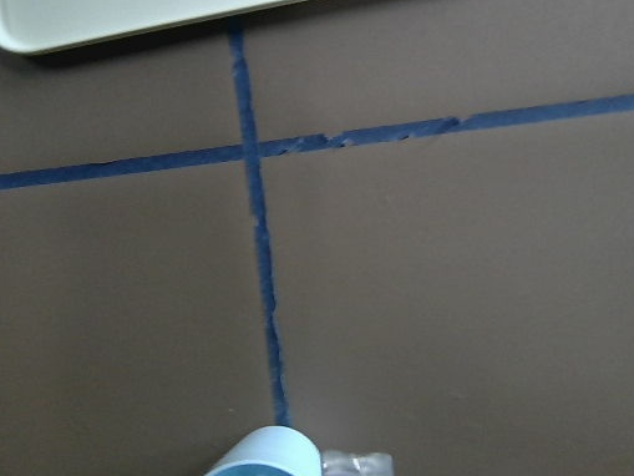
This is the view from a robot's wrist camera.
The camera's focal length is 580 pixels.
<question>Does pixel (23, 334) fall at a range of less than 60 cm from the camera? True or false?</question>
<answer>True.</answer>
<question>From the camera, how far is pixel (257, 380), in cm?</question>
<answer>Pixel (257, 380) lies at roughly 36.2 cm from the camera.</answer>
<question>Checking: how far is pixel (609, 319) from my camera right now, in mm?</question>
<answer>Looking through the camera, pixel (609, 319) is about 349 mm away.</answer>
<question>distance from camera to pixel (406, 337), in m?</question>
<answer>The range from the camera to pixel (406, 337) is 0.356 m.</answer>
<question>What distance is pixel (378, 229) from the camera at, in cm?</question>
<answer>Relative to the camera, pixel (378, 229) sits at a depth of 35.7 cm.</answer>
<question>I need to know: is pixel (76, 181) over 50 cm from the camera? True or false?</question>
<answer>False.</answer>
